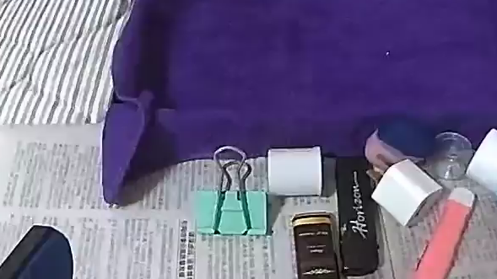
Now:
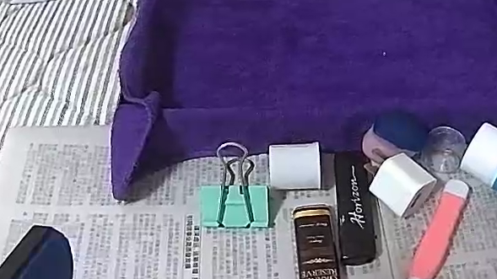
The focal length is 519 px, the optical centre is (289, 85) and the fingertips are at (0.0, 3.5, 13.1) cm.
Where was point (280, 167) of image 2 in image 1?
[279, 172]
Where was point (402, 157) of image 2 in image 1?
[406, 163]
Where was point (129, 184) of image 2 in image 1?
[121, 187]
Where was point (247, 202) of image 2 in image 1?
[244, 208]
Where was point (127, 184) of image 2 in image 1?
[119, 187]
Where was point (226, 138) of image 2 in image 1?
[223, 141]
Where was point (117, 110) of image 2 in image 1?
[110, 109]
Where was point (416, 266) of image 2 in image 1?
[420, 278]
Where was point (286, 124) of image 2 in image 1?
[286, 127]
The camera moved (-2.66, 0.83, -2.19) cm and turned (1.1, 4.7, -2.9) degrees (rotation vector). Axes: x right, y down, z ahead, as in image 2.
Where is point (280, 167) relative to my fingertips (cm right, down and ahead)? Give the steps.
Match in image 1: (279, 172)
Lens distortion: small
Corrected for the turn = (279, 172) rotated by (-1.1, -4.7, 2.9) degrees = (231, 181)
Disparity in x = 231 - 280 = -49 px
Pixels from centre = 231 - 289 = -58 px
Depth = (focal length · move right - pixels from centre · move ahead) / disparity = (519 · (-2.66) - (-58) · (-2.19)) / (-49) = (-1380.54 - 127.02) / (-49) = -1507.56 / (-49) = 30.8 cm
Right of the camera = (x - centre x) · depth / focal length = (280 - 289) · 30.8 / 519 = -0.5 cm
Down from the camera = (y - centre y) · depth / focal length = (167 - 85) · 30.8 / 519 = 4.9 cm
Offset = (right, down, depth) - fingertips = (-0.5, 4.9, 30.8) - (0.0, 3.5, 13.1) = (-0.5, 1.4, 17.7) cm
Between the fingers? no
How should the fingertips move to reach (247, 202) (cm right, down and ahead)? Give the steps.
Match in image 1: (244, 208)
Lens distortion: small
Corrected for the turn = (244, 208) rotated by (-1.1, -4.7, 2.9) degrees = (194, 216)
Disparity in x = 194 - 247 = -53 px
Pixels from centre = 194 - 289 = -95 px
Depth = (focal length · move right - pixels from centre · move ahead) / disparity = (519 · (-2.66) - (-95) · (-2.19)) / (-53) = (-1380.54 - 208.05) / (-53) = -1588.59 / (-53) = 30.0 cm
Right of the camera ≈ -2.5 cm
Down from the camera ≈ 6.9 cm
Offset = (right, down, depth) - fingertips = (-2.5, 6.9, 30.0) - (0.0, 3.5, 13.1) = (-2.5, 3.4, 16.9) cm
Between the fingers? no
